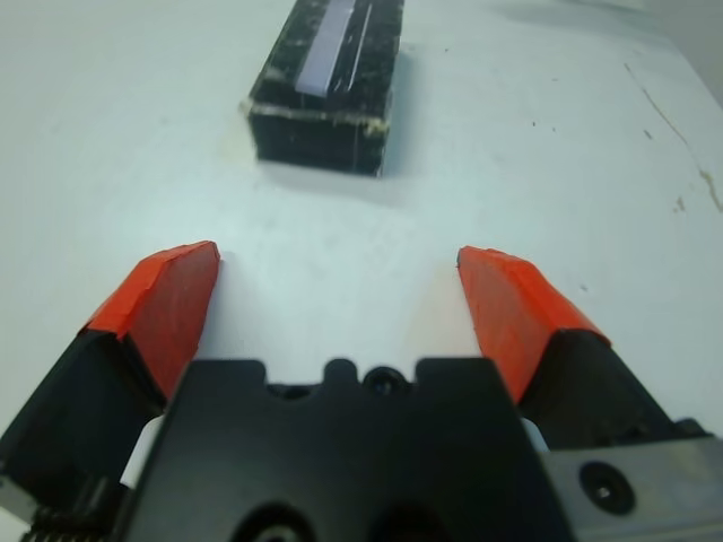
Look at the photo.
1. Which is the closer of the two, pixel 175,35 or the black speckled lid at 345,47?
the black speckled lid at 345,47
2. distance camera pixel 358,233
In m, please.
0.137 metres
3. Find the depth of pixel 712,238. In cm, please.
14.1 centimetres
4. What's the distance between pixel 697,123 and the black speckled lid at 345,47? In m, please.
0.203 metres
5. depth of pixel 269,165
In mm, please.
153 millimetres
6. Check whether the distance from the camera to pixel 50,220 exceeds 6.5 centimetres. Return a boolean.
true
